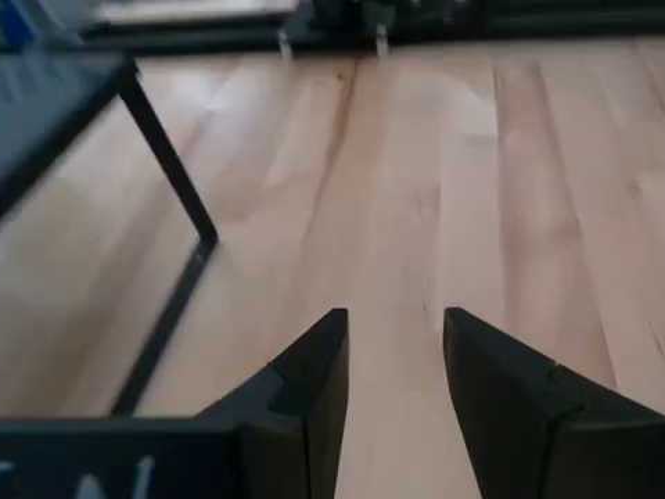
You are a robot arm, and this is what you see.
> Could you estimate how far the spot at (596, 309) is from the camera in meters?
0.245 m
> Hey, which is nearer the camera, the spot at (389, 408) or the spot at (426, 136)?
the spot at (389, 408)
> Depth-wise, which is further back, the spot at (373, 276) or the spot at (308, 178)?
the spot at (308, 178)
> What's the depth to the spot at (4, 198) in meters?
0.171 m
> What distance is the spot at (20, 137) from the camera at in meters?
0.188 m
> Measure the spot at (389, 408) to the spot at (426, 136), straight line. I need it in meters.
0.235 m
> distance the spot at (308, 178) and the spot at (4, 198)
I need it in meters.
0.219 m
